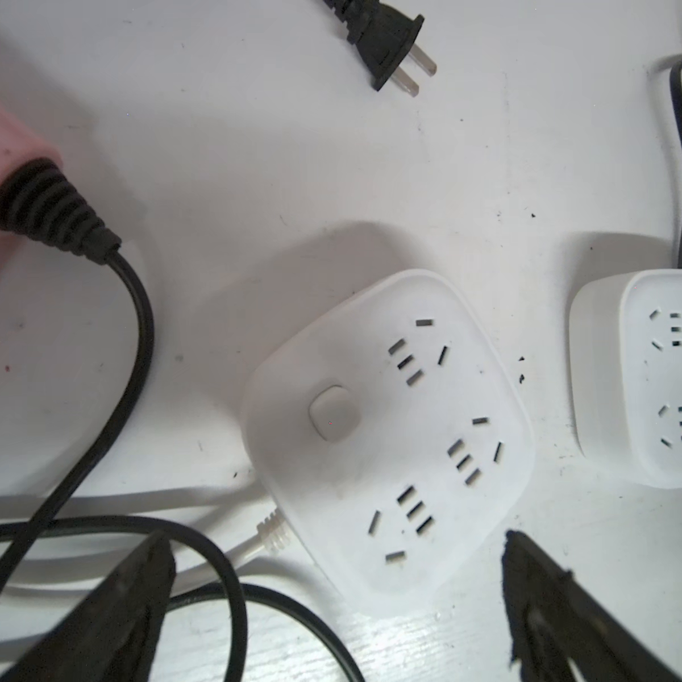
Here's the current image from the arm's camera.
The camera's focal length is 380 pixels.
Q1. If a push sent the back pink blow dryer sliding toward the black plug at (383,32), which direction would it head from the camera's viewpoint, left or right?
1) left
2) right
A1. 2

Q2. If the arm must stay on the far side of the back pink blow dryer from the black plug, which side of the back pink blow dryer should it be on, left or right?
1) right
2) left
A2. 2

Q3. Would it be a mistake to say the back pink blow dryer is farther from the camera than the black plug?
1) no
2) yes
A3. 2

Q4. If you moved straight from the lens to each object at the same pace, which trip, to the black plug or the back pink blow dryer, would be quicker?
1) the back pink blow dryer
2) the black plug
A4. 1

